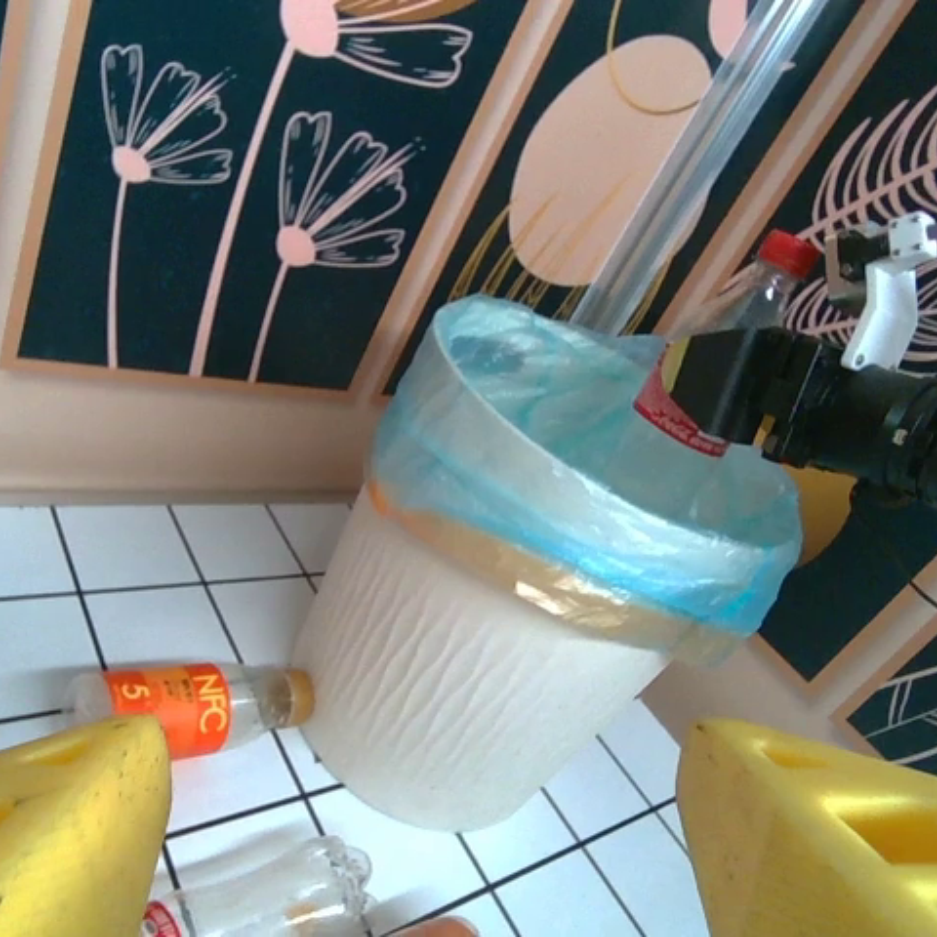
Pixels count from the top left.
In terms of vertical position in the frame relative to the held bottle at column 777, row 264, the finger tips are further down.
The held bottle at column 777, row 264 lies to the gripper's right.
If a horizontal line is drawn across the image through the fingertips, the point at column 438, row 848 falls below it.
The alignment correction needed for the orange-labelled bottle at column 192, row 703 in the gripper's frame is 0.137 metres to the left and 0.262 metres down.
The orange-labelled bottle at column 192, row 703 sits 0.469 metres from the camera.
